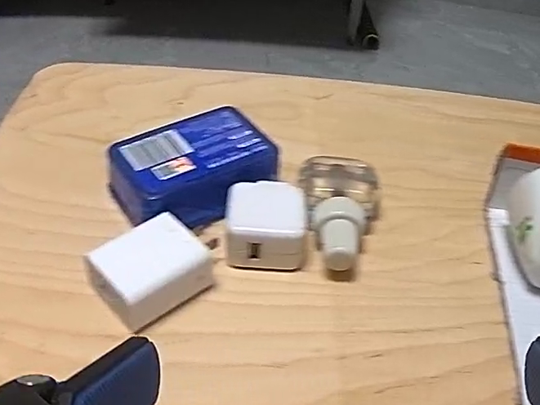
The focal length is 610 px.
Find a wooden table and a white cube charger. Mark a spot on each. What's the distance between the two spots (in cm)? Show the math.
Wooden table: pixel (266, 383), depth ≈ 26.5 cm
White cube charger: pixel (149, 270), depth ≈ 26.5 cm
Gap in the image plane ≈ 7.3 cm
Depth gap = 26.5 - 26.5 = 0.0 cm
Straight-line distance = sqrt(gap in the image plane^2 + depth gap^2) = sqrt(7.3^2 + 0.0^2) = 7.3 cm
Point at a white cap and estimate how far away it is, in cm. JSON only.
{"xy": [341, 203], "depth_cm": 32.2}
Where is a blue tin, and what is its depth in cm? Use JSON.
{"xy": [193, 162], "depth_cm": 32.0}
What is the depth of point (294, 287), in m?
0.312
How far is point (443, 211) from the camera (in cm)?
37.5
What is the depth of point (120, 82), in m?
0.431
